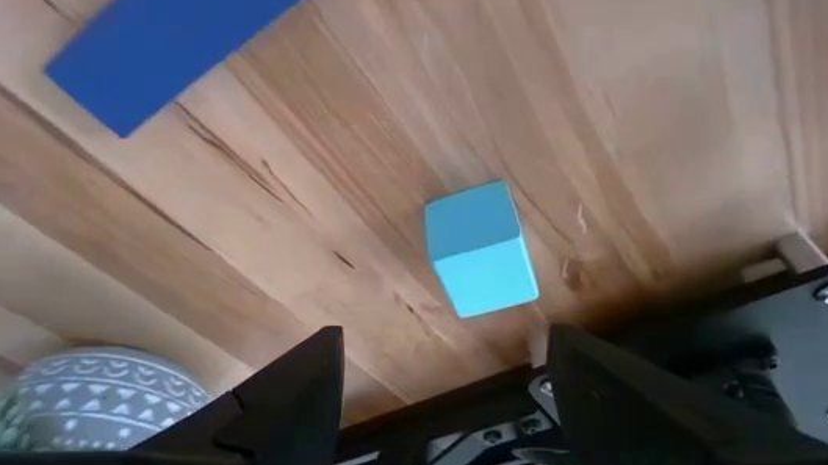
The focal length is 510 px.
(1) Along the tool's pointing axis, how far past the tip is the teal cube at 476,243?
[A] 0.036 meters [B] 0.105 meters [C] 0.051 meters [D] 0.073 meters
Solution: [C]
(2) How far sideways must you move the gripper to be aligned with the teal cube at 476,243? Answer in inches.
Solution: right by 0.4 inches
